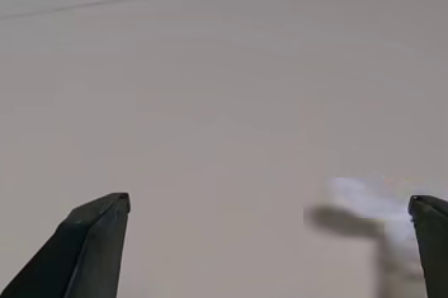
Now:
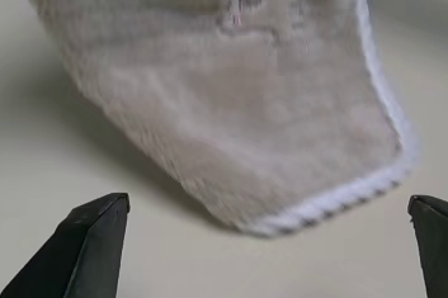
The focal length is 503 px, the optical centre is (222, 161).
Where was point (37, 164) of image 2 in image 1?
[301, 161]
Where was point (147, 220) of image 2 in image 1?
[403, 237]
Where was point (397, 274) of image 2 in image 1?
out of view
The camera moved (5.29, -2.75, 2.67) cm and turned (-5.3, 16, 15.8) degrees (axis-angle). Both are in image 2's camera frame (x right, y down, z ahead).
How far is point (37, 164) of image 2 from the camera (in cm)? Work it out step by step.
Match in image 1: (301, 161)
Lens distortion: small
Without the rotation = (301, 161) rotated by (5.3, -16, -15.8) degrees = (152, 113)
Parallax in x = 152 - 37 = 115 px
Pixels from centre = 152 - 222 = -70 px
Depth = (focal length * move right - pixels from centre * move ahead) / parallax = (503 * 5.29 - (-70) * 2.67) / 115 = (2660.87 - (-186.9)) / 115 = 2847.77 / 115 = 24.8 cm
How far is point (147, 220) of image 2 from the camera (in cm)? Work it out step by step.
Match in image 1: (403, 237)
Lens distortion: small
Without the rotation = (403, 237) rotated by (5.3, -16, -15.8) degrees = (263, 157)
Parallax in x = 263 - 147 = 116 px
Pixels from centre = 263 - 222 = 41 px
Depth = (focal length * move right - pixels from centre * move ahead) / parallax = (503 * 5.29 - 41 * 2.67) / 116 = (2660.87 - 109.47) / 116 = 2551.4 / 116 = 22.0 cm
